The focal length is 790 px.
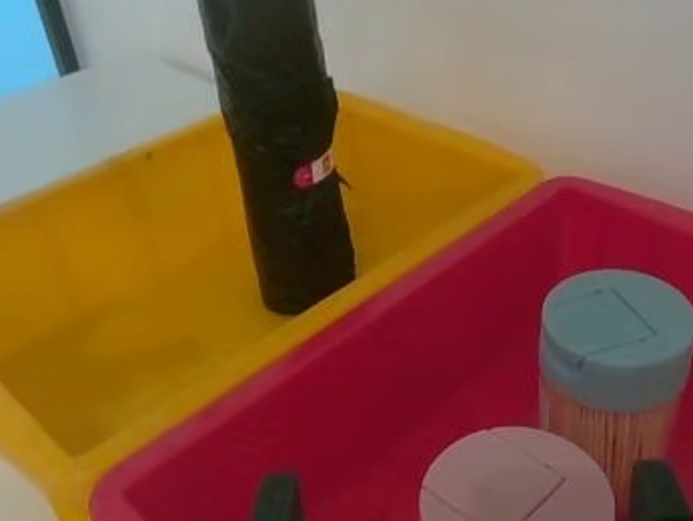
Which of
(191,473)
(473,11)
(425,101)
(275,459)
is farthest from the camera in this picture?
(425,101)

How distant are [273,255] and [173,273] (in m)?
0.084

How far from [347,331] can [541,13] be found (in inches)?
8.52

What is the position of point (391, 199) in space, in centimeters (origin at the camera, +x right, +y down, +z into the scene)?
(2.5, -3.2, 42.6)

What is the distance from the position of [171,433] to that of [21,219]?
6.95 inches

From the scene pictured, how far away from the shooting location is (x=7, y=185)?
53.9cm

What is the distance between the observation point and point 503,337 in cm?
34.8

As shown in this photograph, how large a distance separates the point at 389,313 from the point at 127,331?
0.550 ft

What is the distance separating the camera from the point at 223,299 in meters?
0.413

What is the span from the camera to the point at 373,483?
304 millimetres

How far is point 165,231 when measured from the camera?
1.399 feet

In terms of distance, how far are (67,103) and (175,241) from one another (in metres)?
0.266

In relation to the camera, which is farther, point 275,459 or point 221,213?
point 221,213

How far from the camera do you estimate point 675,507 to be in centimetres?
14.6

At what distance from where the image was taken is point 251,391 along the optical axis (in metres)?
0.259

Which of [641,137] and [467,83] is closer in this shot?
[641,137]

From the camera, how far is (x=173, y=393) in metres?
0.358

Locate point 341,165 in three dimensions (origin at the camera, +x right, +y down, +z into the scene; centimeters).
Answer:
(-0.2, -5.2, 44.6)

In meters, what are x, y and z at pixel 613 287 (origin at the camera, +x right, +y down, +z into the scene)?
(0.090, 0.009, 0.259)

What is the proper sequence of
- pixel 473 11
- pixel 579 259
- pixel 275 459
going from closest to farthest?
pixel 275 459, pixel 579 259, pixel 473 11

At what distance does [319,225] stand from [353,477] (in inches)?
4.72

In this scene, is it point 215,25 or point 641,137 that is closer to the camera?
point 215,25

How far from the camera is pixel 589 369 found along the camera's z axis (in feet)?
0.775
